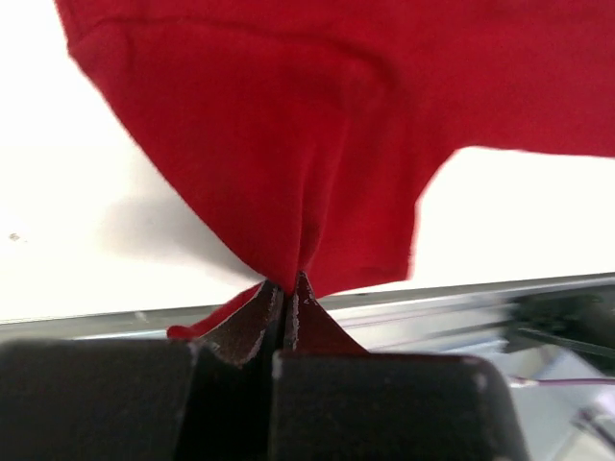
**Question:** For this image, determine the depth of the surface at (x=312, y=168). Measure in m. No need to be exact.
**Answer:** 0.20

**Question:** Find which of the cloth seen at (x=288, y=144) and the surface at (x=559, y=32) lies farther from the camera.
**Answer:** surface at (x=559, y=32)

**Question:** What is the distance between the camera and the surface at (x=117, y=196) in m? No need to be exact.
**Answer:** 0.17

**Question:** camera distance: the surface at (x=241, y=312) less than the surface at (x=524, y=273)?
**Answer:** Yes

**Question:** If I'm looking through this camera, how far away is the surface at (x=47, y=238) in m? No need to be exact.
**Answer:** 0.17

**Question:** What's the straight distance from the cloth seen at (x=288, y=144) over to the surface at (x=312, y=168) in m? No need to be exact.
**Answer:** 0.02

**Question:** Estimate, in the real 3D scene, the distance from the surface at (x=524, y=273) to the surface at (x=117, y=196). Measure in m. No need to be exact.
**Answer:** 0.35

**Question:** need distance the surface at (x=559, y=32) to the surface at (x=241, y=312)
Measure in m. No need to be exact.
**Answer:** 0.26

